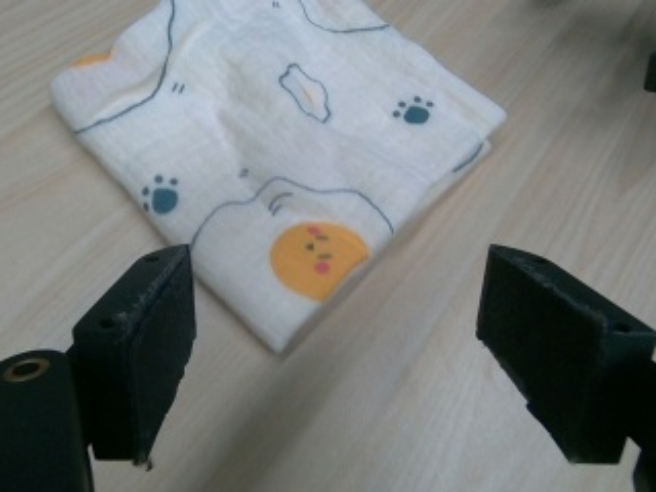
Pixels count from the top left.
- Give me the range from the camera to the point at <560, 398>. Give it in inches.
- 3in
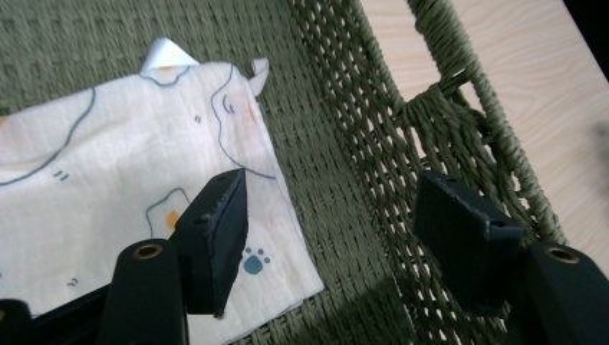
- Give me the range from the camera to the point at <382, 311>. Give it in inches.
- 8in
